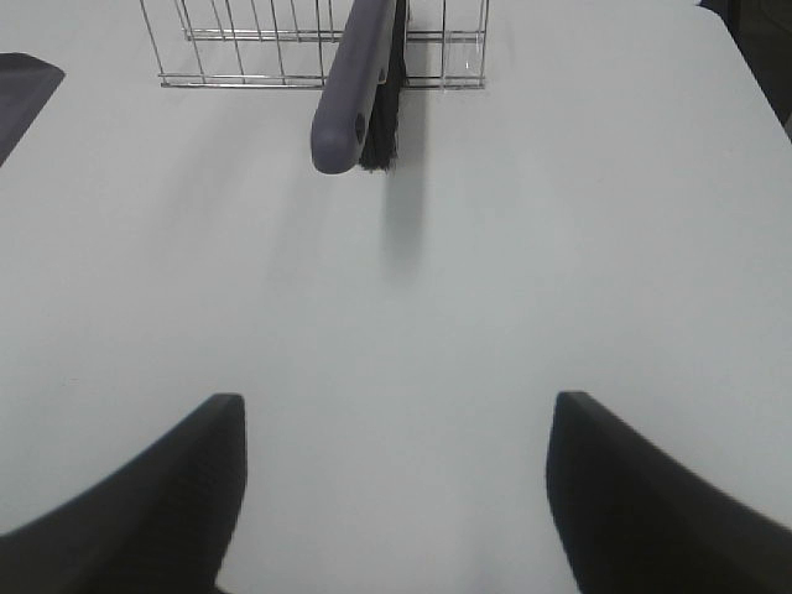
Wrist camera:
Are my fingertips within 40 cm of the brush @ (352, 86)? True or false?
True.
